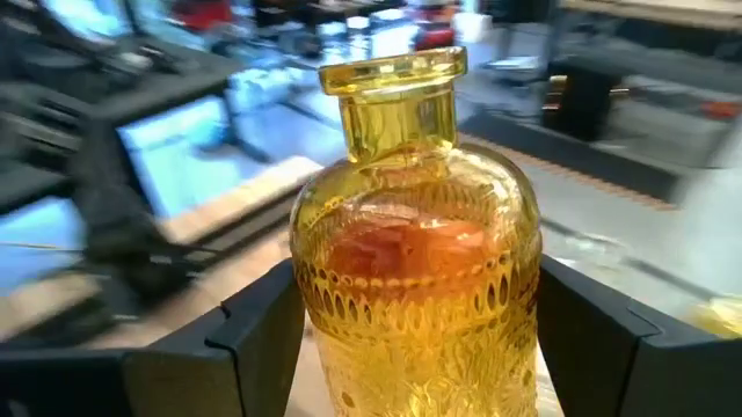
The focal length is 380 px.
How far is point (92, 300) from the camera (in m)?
0.549
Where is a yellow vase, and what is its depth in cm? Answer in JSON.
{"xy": [415, 236], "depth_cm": 7.4}
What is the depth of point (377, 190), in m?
0.079
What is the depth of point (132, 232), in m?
0.482
